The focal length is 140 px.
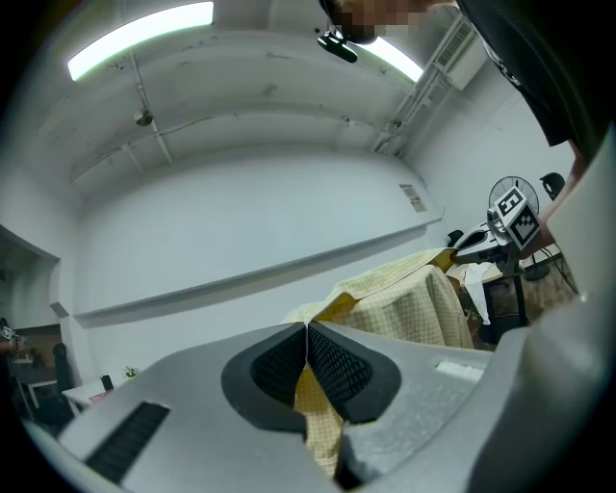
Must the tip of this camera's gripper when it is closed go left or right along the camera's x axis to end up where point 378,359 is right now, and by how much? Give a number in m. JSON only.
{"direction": "right", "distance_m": 0.026}

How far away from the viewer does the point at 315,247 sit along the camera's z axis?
1.362 metres

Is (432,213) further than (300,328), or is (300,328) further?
(432,213)

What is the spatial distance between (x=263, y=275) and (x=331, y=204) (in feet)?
3.475

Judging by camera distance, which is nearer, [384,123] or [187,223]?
[187,223]

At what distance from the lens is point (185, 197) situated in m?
1.220

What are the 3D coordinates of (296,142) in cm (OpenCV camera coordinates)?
(-16.8, -163.1, 192.2)

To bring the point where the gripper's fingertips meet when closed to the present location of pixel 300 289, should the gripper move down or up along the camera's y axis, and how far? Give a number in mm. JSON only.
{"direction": "down", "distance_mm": 304}

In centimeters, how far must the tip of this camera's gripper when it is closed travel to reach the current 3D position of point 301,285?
120.7

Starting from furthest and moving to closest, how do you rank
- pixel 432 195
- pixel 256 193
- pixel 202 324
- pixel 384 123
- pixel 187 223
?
pixel 432 195 → pixel 384 123 → pixel 256 193 → pixel 187 223 → pixel 202 324

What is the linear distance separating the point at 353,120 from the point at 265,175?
62.27 inches

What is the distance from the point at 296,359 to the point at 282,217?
138.0 cm

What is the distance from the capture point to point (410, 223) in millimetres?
1874

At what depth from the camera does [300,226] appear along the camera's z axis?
4.607 ft

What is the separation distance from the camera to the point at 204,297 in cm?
102.9

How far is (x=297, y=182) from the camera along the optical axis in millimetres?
1609

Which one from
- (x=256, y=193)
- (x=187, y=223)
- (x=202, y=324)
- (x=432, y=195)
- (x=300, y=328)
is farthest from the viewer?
(x=432, y=195)

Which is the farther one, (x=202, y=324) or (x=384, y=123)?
(x=384, y=123)

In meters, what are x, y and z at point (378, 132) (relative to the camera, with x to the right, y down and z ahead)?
(1.279, -2.119, 2.071)

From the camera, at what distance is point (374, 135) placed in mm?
2132

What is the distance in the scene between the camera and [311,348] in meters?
0.098

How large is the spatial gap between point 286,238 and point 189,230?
0.923 meters

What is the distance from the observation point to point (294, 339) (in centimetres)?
9.3

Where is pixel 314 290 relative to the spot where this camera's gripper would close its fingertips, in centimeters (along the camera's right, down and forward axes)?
(4.9, 32.0, 118.4)

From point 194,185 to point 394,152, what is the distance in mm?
3731

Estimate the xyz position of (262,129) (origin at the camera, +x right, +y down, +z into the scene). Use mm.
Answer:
(-600, -1576, 1555)

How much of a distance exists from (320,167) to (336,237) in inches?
42.04
